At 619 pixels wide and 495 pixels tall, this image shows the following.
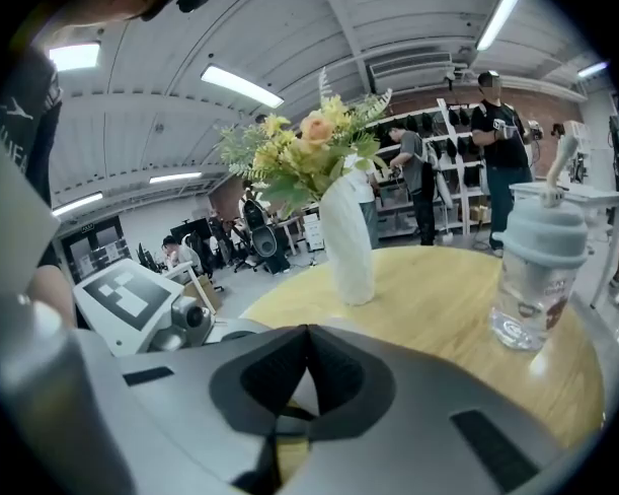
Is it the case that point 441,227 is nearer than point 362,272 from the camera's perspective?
No

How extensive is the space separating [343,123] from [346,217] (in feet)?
0.419

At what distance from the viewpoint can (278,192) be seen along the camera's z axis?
18.1 centimetres

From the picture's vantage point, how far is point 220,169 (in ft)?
11.839

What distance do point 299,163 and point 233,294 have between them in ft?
8.869

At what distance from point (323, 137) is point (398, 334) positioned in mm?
260

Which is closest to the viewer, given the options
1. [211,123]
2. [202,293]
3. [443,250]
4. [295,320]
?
[295,320]

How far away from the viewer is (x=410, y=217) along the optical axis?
2022 mm

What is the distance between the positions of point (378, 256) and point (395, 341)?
10.53 inches

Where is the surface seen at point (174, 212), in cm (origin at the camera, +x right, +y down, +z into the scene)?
(-408.2, -107.2, 369.3)

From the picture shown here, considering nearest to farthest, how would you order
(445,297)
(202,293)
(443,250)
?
(445,297) < (443,250) < (202,293)

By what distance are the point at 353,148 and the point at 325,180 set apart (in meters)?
0.059

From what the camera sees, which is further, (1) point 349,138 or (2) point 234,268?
(2) point 234,268

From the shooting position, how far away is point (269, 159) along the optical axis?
0.185 m

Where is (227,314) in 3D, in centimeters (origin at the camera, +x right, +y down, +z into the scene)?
(-112.8, 92.1, 184.3)

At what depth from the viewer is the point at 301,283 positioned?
0.387 metres

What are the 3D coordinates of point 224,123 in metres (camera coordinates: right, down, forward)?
(-1.546, -2.255, 2.110)

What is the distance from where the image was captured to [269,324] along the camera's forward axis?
27.3cm

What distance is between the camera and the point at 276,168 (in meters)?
0.191

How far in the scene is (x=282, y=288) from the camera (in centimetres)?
38.7

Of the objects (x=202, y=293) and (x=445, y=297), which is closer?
(x=445, y=297)

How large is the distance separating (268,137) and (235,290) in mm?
2807

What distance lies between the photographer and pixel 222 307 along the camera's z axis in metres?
2.053
